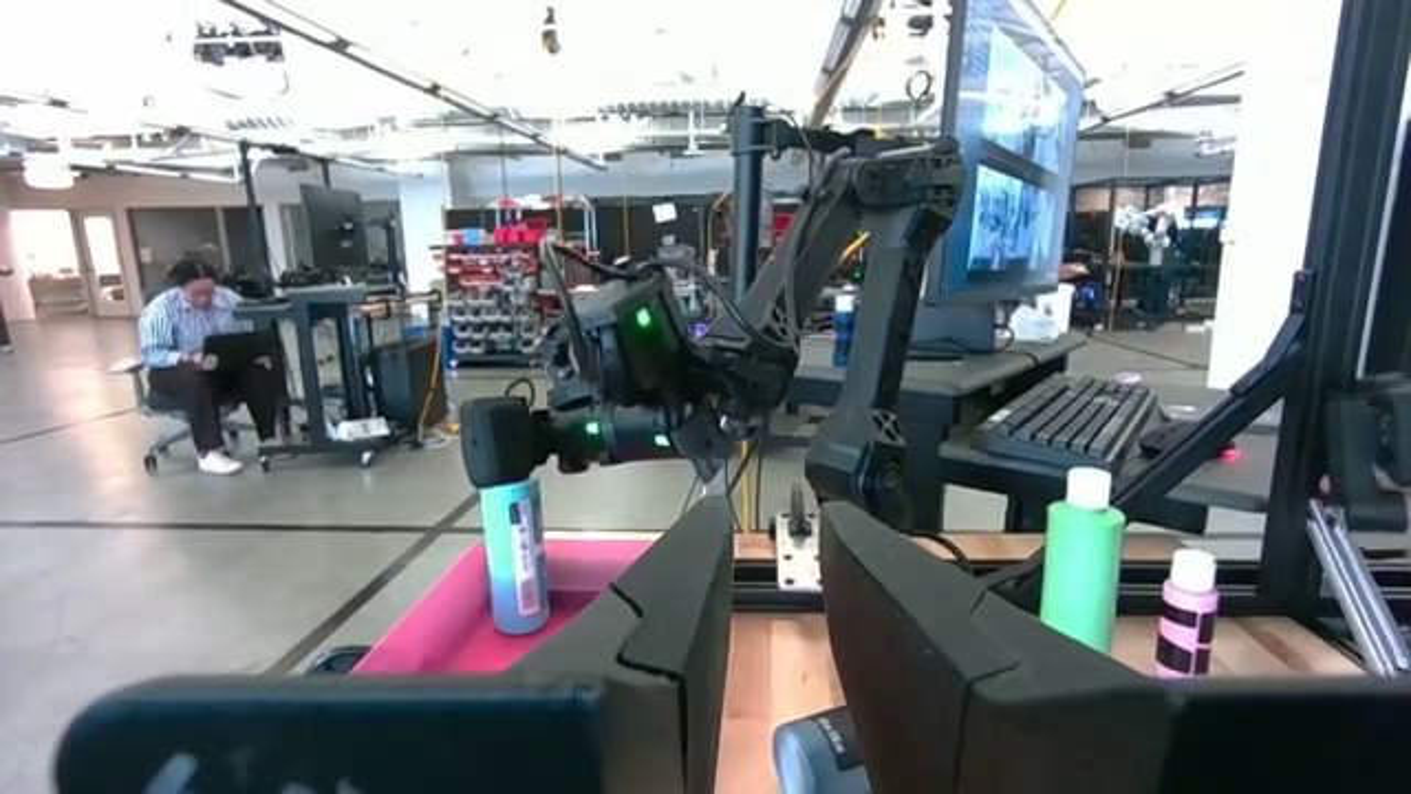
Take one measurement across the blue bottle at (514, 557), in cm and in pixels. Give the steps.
Actual size ≈ 4.7 cm
Edges: (488, 560), (545, 554)
Size in pixels = √((545 - 488)² + (560 - 554)²) = 57 px
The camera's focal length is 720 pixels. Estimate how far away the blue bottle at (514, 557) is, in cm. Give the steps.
Depth = focal length · actual size / size in pixels = 720 · 4.7 / 57 = 59.4 cm
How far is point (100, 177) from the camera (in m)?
5.034
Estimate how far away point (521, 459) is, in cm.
50.6
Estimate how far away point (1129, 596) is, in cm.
62.5
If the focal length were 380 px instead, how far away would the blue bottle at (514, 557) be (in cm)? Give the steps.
Depth = focal length · actual size / size in pixels = 380 · 4.7 / 57 = 31.3 cm
